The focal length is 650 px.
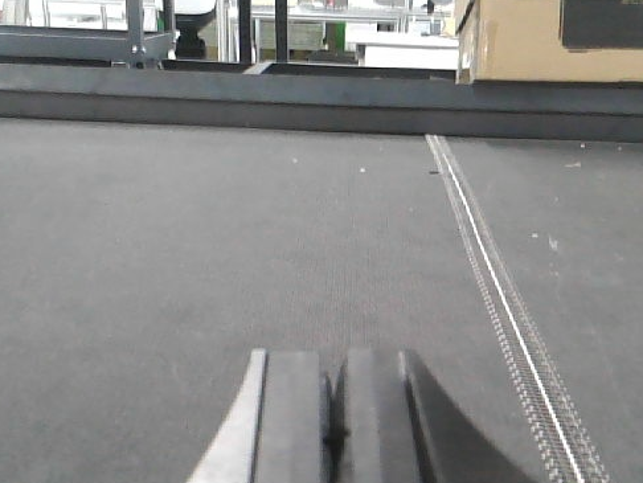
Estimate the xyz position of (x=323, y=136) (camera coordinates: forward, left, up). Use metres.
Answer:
(0.964, -0.003, 0.155)

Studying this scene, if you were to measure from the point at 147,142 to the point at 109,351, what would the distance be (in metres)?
0.542

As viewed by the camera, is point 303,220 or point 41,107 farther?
point 41,107

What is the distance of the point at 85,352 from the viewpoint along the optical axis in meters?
0.419

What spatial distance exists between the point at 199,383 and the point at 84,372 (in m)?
0.070

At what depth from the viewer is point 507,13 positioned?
3.002 ft

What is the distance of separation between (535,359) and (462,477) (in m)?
0.367

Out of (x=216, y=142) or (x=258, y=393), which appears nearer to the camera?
(x=258, y=393)

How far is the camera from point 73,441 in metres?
0.342

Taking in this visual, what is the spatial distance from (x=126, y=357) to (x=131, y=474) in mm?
105

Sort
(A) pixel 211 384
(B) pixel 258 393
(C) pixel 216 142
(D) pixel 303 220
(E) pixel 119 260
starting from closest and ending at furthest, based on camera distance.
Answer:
1. (B) pixel 258 393
2. (A) pixel 211 384
3. (E) pixel 119 260
4. (D) pixel 303 220
5. (C) pixel 216 142

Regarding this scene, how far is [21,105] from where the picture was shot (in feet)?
3.340

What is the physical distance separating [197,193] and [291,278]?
0.235 m

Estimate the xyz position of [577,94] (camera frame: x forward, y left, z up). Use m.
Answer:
(0.946, -0.371, 0.214)

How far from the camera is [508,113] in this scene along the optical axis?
3.159ft

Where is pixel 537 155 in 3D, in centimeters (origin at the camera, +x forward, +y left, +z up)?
(87.6, -29.0, 11.6)

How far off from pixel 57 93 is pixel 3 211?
419 mm

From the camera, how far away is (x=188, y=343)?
43.2 cm

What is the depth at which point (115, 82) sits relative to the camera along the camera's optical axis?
99.8cm

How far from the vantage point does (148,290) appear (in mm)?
500

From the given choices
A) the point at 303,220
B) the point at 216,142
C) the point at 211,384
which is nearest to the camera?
the point at 211,384

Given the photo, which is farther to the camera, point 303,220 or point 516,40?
point 516,40

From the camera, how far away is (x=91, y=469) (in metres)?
0.323
